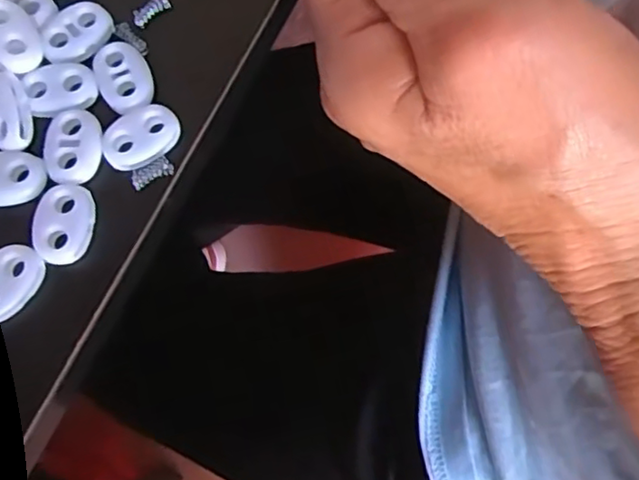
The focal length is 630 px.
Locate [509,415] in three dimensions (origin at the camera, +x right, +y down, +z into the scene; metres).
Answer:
(0.076, 0.070, 0.251)

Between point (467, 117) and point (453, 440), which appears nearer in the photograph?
point (467, 117)

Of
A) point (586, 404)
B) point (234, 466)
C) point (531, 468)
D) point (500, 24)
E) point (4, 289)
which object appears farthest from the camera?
point (234, 466)

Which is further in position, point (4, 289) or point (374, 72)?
point (4, 289)

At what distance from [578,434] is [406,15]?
0.16m

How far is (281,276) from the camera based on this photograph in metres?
0.43

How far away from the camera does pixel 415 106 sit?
0.416 ft

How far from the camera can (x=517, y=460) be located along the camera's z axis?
0.25 m

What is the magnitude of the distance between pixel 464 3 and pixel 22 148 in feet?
0.43

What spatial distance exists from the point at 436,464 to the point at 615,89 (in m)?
0.20

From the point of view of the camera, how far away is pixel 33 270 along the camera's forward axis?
172 millimetres

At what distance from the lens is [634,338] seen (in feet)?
0.43

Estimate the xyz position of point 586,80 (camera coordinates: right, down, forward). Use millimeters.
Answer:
(47, -28, 112)

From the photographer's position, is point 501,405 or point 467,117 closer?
point 467,117

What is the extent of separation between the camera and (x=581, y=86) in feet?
0.37

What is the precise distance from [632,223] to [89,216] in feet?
0.45

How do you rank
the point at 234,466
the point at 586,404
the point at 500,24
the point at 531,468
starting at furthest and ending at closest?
the point at 234,466
the point at 531,468
the point at 586,404
the point at 500,24

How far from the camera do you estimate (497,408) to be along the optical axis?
252 millimetres

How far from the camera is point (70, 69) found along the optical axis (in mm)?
186

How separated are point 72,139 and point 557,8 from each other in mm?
133

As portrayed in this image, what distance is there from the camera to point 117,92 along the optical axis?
184 millimetres

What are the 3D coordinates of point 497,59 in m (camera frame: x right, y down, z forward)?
(0.032, -0.032, 0.112)

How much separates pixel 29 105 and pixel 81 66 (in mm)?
19
